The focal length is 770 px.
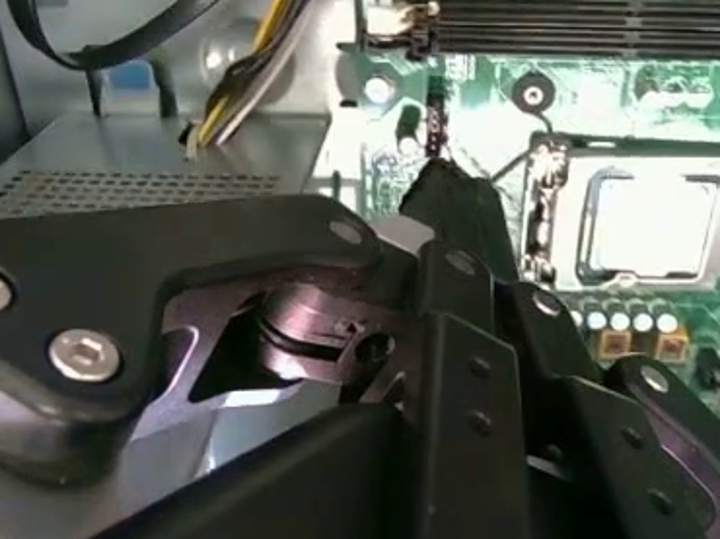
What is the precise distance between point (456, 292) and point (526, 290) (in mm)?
21

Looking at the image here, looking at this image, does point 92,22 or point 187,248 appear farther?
point 92,22

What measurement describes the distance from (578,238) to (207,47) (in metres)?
0.126

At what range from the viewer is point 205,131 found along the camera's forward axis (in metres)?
0.218

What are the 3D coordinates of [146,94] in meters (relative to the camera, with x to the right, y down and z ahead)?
(-0.065, -0.054, 0.239)

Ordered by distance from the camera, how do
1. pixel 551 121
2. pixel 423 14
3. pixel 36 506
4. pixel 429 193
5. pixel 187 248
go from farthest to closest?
pixel 551 121
pixel 423 14
pixel 429 193
pixel 187 248
pixel 36 506

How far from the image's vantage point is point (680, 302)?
9.67 inches

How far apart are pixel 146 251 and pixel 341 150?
15.6 cm

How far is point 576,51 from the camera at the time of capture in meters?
0.204

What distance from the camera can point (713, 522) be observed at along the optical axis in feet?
0.332

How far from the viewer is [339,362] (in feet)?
0.381

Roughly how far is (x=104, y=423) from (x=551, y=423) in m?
0.057

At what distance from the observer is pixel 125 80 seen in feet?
0.781

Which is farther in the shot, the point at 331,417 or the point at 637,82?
the point at 637,82

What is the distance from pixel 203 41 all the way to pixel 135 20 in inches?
0.81

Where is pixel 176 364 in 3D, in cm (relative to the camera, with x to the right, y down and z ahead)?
(-2.3, 1.2, 9.8)

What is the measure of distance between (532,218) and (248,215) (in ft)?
0.474

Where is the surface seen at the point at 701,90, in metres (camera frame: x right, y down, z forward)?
(0.095, -0.050, 0.209)

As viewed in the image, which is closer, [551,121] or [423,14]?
[423,14]

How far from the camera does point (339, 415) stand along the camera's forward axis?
0.287ft

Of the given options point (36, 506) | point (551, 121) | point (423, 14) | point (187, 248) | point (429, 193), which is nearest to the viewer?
point (36, 506)

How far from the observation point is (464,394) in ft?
0.284

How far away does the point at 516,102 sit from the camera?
0.713 ft
